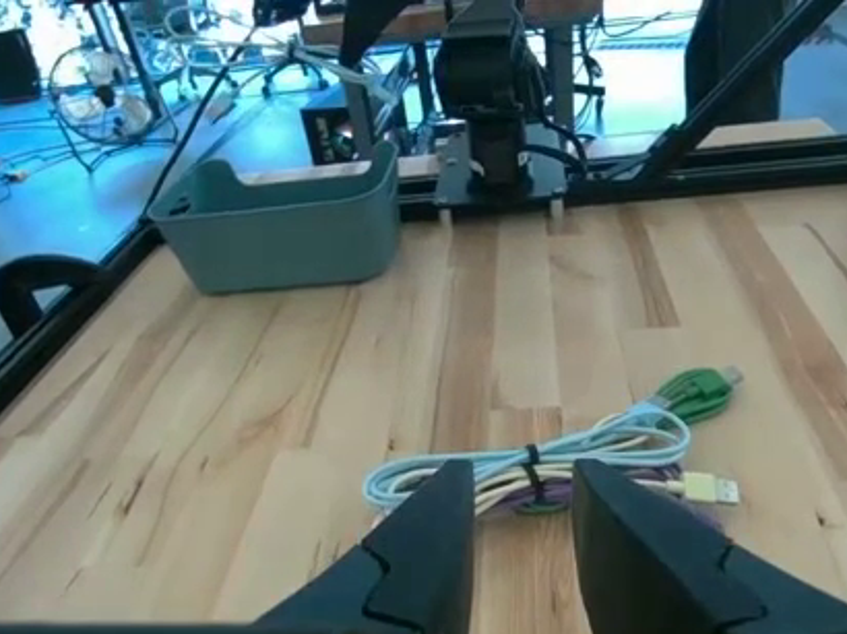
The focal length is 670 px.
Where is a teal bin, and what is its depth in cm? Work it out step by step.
Location: (298, 234)
Edges: (161, 233), (398, 209)
Apparent size = sqrt((398 - 161)^2 + (233 - 209)^2) = 238 px
Real size: about 20.2 cm
Depth = focal length * real size / apparent size = 670 * 20.2 / 238 = 56.9 cm
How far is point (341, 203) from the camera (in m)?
0.54
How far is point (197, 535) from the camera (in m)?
0.38
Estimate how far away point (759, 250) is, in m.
0.55
